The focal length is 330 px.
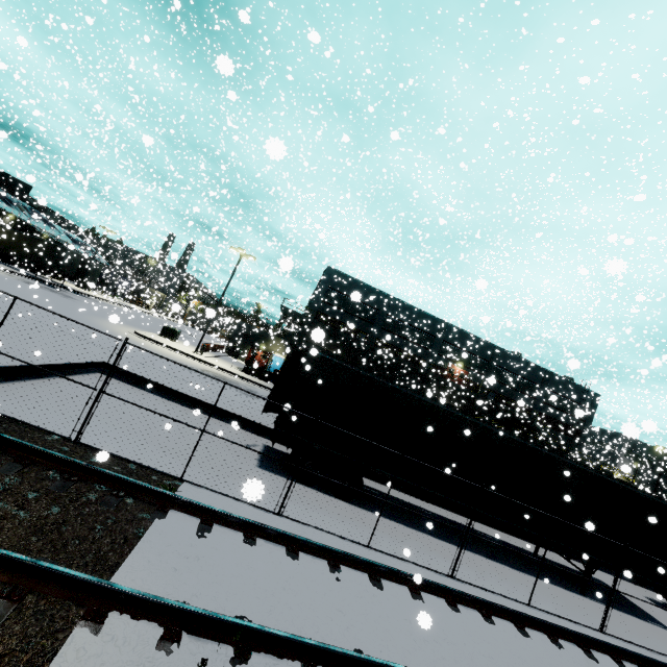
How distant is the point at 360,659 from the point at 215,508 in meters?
2.93

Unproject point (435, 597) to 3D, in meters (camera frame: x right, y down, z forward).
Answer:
(1.82, 4.74, 5.98)

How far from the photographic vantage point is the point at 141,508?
502 centimetres

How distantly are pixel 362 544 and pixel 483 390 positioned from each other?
132ft

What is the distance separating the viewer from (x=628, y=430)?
2832mm

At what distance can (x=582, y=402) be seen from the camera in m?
45.2

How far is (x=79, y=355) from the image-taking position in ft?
39.7

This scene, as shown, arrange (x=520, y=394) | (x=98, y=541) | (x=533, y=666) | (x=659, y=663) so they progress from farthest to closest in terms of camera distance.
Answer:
(x=520, y=394), (x=659, y=663), (x=533, y=666), (x=98, y=541)

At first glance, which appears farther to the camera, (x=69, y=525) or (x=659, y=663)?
(x=659, y=663)

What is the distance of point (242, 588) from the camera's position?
4242 millimetres

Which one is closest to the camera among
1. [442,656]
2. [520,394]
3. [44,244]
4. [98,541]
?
[98,541]

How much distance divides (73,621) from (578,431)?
55791mm

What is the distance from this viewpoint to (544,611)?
25.2 feet

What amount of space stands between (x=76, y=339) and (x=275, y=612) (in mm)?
15247

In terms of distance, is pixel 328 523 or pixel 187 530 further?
pixel 328 523

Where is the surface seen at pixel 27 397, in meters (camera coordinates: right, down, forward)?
(-7.36, 1.54, 8.02)

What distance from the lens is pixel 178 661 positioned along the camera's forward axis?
3.04 meters

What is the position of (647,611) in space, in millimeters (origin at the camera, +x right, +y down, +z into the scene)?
(11858, 10482, 12586)

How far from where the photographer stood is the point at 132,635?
309 cm

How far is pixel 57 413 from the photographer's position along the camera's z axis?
7.39m

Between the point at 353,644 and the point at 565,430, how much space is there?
51585 millimetres

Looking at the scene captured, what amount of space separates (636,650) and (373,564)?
713 cm
